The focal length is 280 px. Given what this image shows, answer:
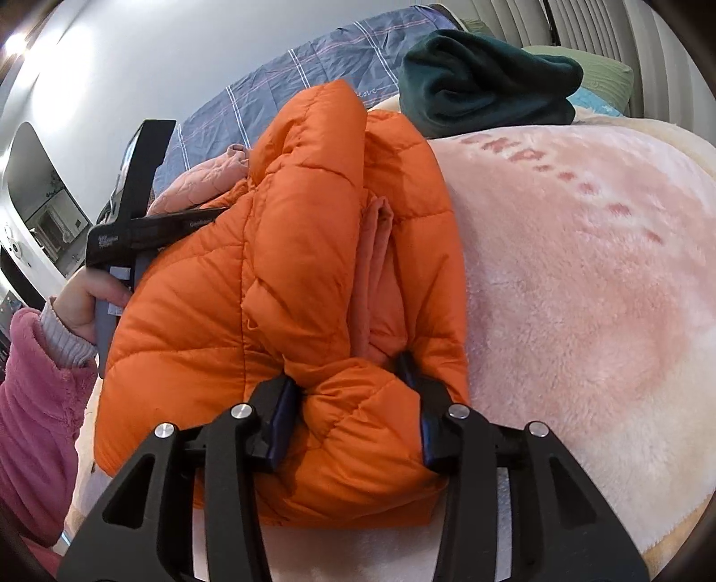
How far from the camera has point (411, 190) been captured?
0.12 meters

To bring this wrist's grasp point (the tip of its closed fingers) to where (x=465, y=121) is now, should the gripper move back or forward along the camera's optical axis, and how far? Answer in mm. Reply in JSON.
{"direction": "forward", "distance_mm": 124}

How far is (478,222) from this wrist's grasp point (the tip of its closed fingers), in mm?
105

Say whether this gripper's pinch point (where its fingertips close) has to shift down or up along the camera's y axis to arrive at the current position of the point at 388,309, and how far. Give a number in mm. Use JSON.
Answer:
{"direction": "up", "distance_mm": 29}

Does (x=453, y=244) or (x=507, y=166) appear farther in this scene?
(x=507, y=166)

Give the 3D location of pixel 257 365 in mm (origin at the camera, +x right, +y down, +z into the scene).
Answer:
(-40, 30, 106)

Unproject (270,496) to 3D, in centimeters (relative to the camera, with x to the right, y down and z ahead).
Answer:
(-2.8, 6.8, 7.0)

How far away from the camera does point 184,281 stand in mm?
115

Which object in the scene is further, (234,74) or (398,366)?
(234,74)

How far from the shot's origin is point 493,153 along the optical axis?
0.18 metres

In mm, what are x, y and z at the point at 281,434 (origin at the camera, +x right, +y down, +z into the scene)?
(-23, 44, 76)

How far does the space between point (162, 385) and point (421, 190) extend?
0.14m

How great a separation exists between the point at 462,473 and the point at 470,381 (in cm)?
5.2

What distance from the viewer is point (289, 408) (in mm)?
86

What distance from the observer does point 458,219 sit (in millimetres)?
155

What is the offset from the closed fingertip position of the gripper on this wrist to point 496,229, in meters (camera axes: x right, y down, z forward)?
(0.076, -0.070, 0.004)

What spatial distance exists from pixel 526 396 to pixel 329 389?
0.07 meters

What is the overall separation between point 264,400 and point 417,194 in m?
0.11

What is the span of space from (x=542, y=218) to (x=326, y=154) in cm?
11.4

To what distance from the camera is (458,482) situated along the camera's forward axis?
5.1 cm

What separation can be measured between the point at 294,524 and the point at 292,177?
12.9cm

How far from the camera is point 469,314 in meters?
0.12

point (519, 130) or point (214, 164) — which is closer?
point (519, 130)

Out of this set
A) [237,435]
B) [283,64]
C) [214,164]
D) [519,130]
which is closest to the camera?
[237,435]

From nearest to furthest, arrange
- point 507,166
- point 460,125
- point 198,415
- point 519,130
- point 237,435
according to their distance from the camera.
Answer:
point 237,435 → point 198,415 → point 507,166 → point 519,130 → point 460,125

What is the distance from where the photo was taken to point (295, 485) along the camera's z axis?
0.07m

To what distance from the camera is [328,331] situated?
0.09m
